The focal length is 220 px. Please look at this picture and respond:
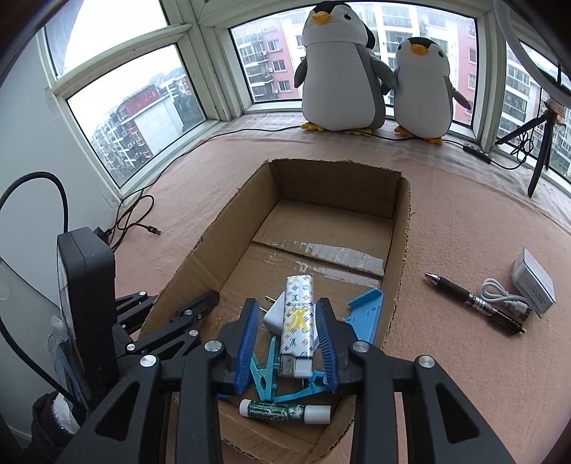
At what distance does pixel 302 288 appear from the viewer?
0.569 ft

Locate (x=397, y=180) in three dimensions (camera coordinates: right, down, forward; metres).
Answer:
(0.113, -0.069, 0.198)

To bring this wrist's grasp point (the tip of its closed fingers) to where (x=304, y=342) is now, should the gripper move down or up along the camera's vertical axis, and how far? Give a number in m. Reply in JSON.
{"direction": "down", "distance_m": 0.029}

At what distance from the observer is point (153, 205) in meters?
0.390

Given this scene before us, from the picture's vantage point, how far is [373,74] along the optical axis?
293mm

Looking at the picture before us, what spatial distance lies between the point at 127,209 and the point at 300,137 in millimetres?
426

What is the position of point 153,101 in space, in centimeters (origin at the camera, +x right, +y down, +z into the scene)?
(-37.1, -41.0, 43.1)

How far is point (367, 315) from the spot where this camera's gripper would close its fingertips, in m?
0.068

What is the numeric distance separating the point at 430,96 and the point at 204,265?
1.462ft

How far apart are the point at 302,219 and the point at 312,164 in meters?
0.067

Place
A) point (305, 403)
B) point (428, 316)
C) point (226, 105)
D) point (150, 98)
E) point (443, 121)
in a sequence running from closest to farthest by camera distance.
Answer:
point (305, 403)
point (428, 316)
point (443, 121)
point (150, 98)
point (226, 105)

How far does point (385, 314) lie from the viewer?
0.434ft

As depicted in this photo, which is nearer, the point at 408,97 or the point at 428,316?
the point at 428,316

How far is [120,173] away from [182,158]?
7.15 inches

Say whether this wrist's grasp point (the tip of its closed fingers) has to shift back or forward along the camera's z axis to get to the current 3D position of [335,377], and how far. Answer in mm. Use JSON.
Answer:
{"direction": "back", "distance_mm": 63}

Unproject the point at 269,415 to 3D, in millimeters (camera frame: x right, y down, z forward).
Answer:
(-13, 125, 130)

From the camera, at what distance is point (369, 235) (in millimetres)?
229

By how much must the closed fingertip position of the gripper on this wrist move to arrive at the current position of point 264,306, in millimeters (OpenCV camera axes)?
(-23, 20, 80)

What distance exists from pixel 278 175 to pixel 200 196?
166 mm

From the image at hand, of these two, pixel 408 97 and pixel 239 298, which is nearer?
pixel 239 298

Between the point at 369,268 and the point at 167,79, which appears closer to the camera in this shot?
the point at 369,268

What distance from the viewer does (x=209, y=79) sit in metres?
0.487

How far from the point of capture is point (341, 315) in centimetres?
18.7

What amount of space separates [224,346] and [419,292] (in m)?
0.186

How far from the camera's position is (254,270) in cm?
23.8

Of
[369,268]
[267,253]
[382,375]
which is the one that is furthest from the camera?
[267,253]

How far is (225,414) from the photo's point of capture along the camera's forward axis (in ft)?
0.425
